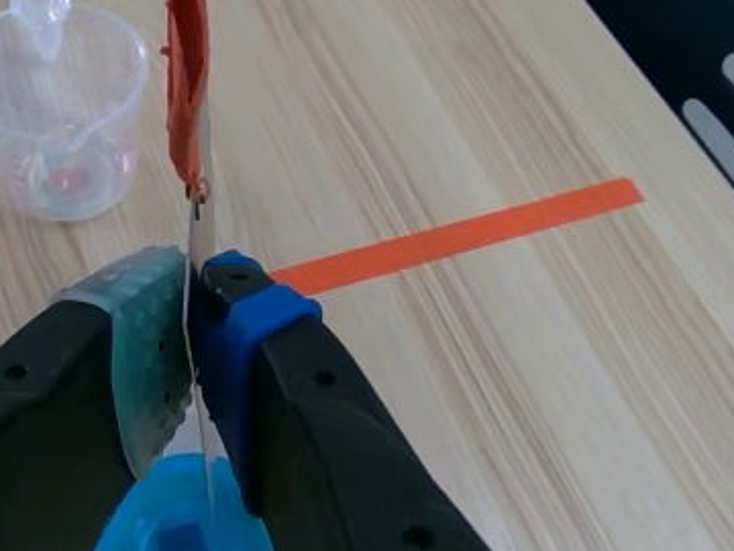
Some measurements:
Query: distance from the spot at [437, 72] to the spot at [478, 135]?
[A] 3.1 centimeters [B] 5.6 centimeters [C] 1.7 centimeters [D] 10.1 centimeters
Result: B
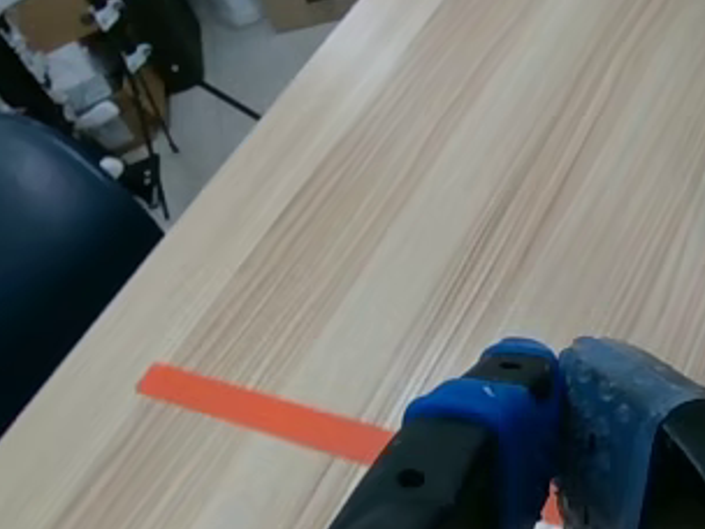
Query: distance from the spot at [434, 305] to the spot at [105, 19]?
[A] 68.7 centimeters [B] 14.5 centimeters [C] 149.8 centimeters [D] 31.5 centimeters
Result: C
